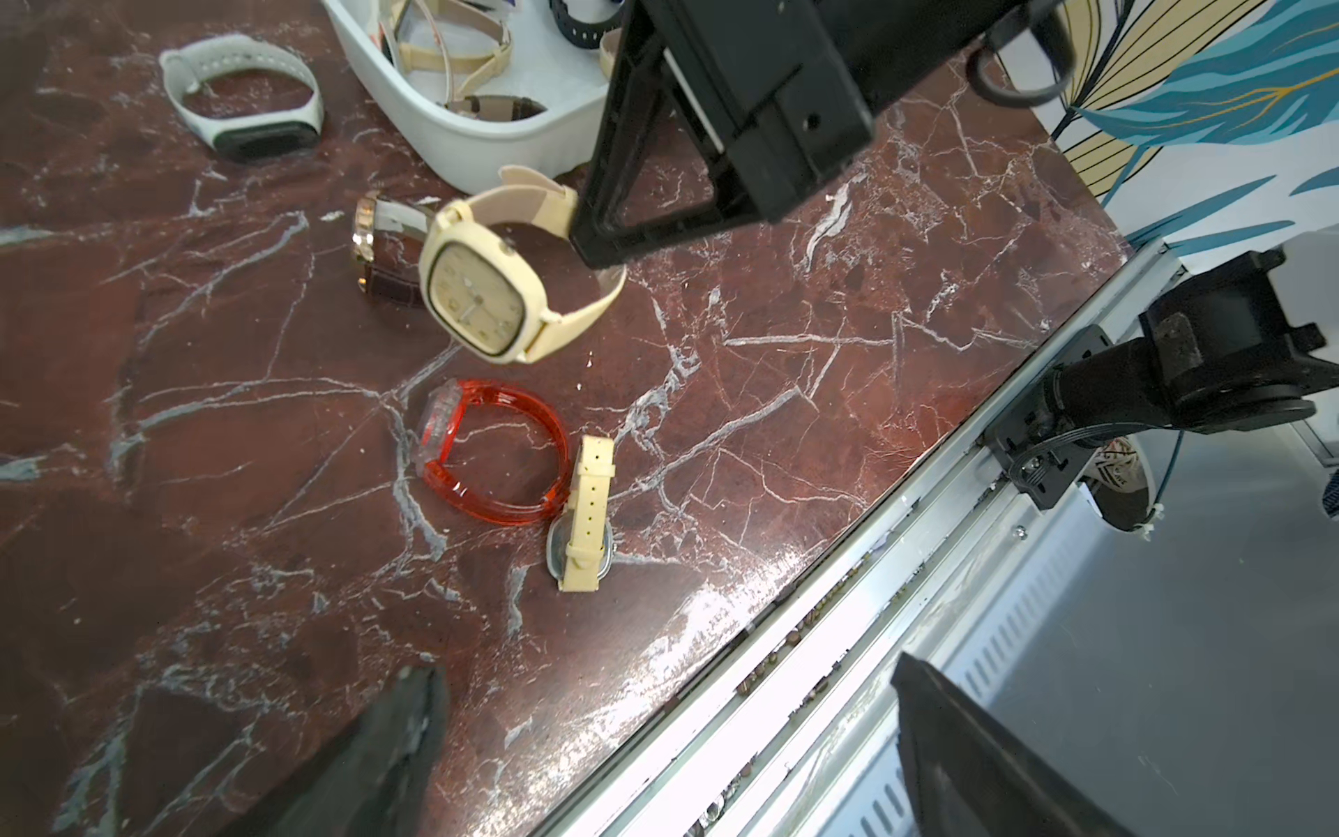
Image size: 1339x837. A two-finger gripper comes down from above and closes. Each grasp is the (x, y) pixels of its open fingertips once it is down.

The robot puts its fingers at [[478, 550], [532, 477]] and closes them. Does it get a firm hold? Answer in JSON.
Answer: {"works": true}

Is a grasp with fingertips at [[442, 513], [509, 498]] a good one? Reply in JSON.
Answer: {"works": false, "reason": "finger_hits_object"}

